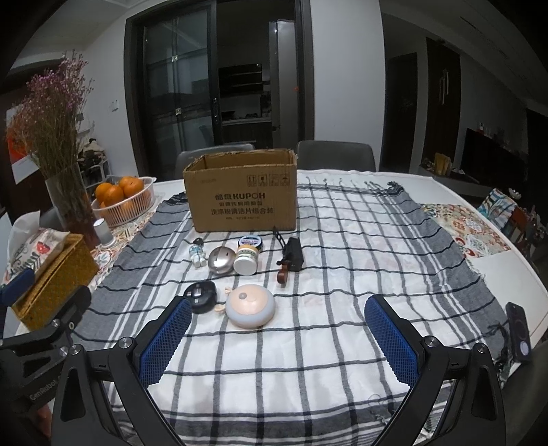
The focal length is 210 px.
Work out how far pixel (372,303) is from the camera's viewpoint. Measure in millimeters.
96

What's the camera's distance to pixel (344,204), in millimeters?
562

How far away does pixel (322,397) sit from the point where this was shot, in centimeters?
18.6

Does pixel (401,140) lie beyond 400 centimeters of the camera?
no

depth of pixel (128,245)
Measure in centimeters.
41.0

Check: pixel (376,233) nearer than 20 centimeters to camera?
no

